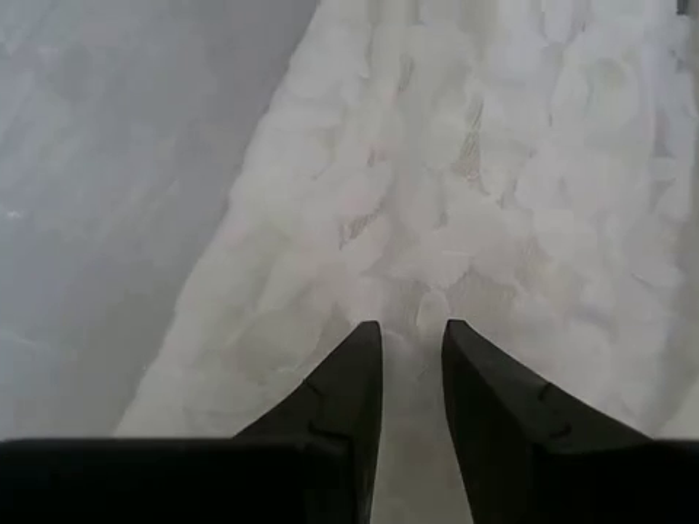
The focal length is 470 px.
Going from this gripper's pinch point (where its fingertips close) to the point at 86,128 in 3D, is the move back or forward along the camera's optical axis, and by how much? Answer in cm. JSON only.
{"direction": "forward", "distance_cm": 2.8}

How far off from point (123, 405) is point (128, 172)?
0.063 meters

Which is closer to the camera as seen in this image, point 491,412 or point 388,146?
point 491,412

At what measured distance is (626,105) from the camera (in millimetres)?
138

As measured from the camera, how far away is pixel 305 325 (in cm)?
11.9

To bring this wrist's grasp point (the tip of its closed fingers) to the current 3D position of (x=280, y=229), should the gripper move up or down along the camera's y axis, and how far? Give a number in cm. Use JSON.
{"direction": "up", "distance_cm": 2.8}

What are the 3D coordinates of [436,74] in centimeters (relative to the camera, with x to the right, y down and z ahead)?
(2.5, -5.5, 13.6)

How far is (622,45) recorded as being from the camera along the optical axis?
0.142 m

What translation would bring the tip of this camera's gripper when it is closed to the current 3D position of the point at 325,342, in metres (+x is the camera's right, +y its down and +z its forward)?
(-0.021, 0.001, 0.009)

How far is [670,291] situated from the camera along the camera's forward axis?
0.126 meters

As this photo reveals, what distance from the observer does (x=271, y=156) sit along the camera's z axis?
0.132 meters

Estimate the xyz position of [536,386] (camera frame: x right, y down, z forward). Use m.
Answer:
(0.029, 0.019, 0.071)

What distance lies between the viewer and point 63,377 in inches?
4.67

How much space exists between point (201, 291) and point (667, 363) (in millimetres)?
126

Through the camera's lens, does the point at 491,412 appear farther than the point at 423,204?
No

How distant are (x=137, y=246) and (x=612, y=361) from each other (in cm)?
13.1

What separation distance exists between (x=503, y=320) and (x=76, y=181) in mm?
123

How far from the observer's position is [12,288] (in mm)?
124

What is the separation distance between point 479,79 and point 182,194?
3.61 inches

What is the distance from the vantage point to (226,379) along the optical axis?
0.381ft

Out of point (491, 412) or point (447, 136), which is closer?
point (491, 412)

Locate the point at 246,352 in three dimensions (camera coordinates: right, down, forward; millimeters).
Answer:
(-25, 23, 118)

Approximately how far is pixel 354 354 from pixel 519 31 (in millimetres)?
115

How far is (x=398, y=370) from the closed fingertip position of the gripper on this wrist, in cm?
1.2

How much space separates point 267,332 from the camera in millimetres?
119
